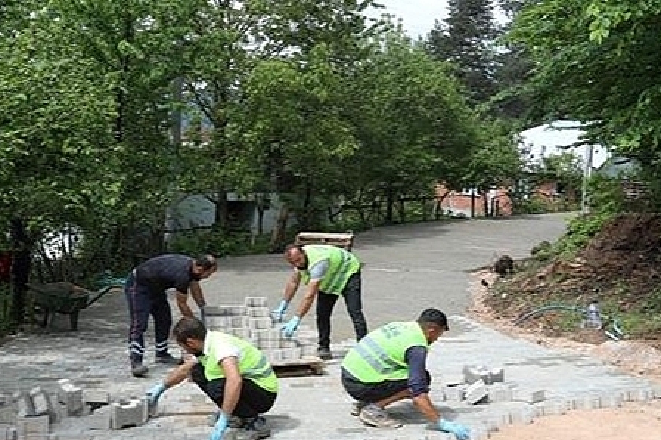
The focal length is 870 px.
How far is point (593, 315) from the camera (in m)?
10.133
